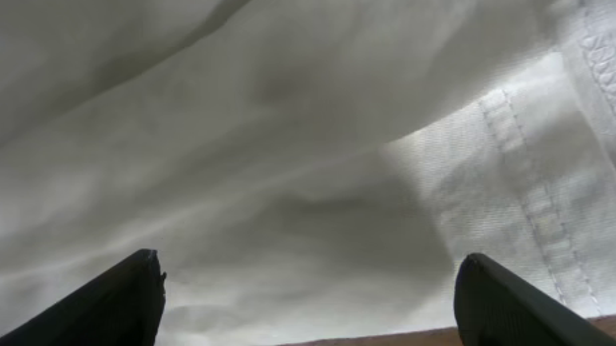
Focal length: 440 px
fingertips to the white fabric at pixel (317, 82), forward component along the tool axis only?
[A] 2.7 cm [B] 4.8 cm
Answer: [B] 4.8 cm
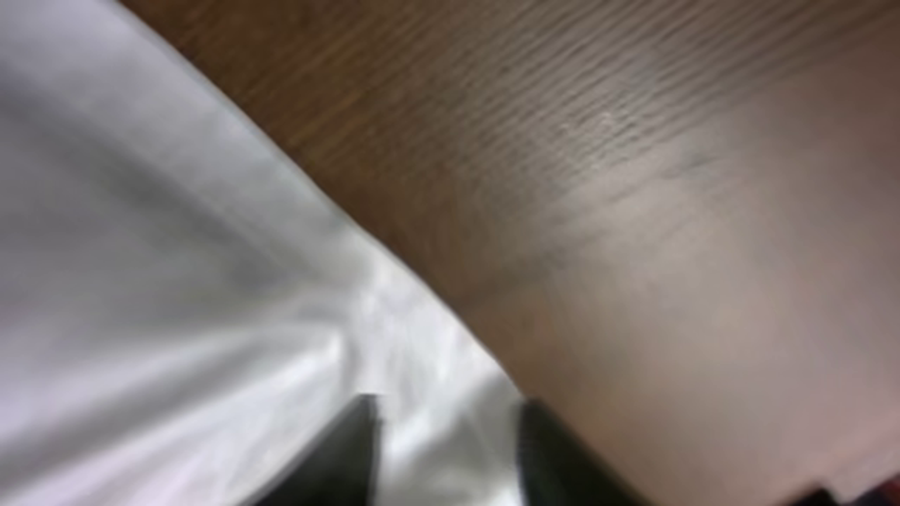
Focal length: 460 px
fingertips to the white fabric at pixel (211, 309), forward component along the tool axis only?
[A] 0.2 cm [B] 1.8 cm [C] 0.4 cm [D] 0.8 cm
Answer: [B] 1.8 cm
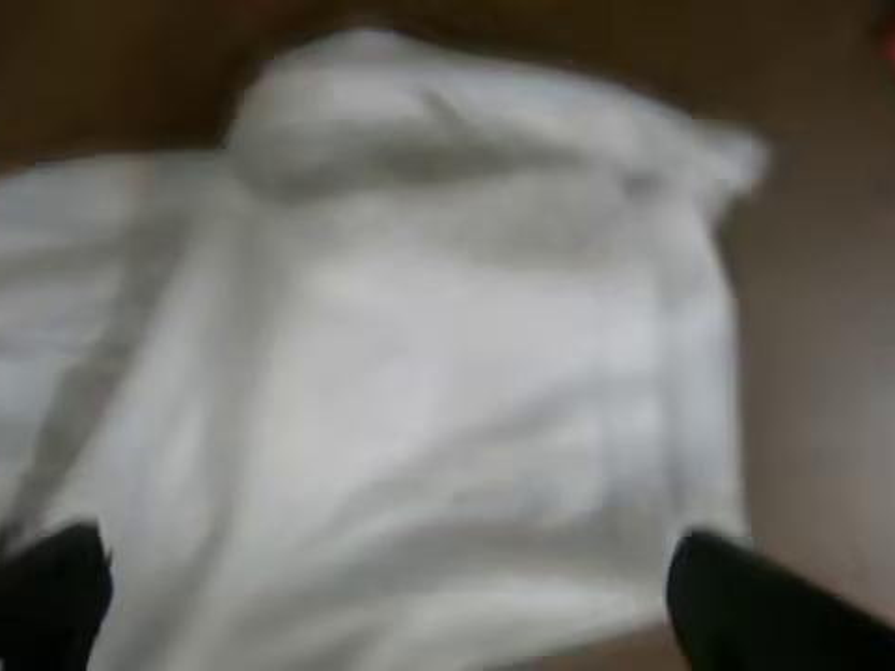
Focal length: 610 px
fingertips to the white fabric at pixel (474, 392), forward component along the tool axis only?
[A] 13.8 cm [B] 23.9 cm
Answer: [A] 13.8 cm
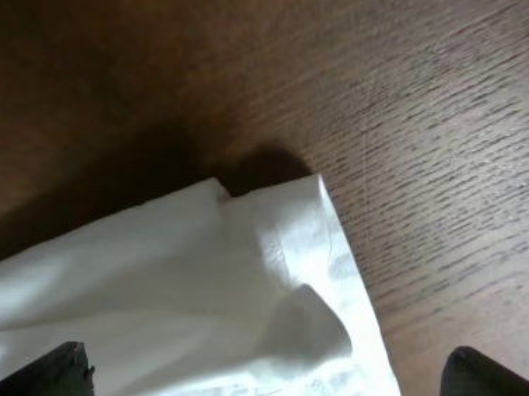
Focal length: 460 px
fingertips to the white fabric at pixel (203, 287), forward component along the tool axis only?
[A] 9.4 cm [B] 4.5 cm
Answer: [B] 4.5 cm
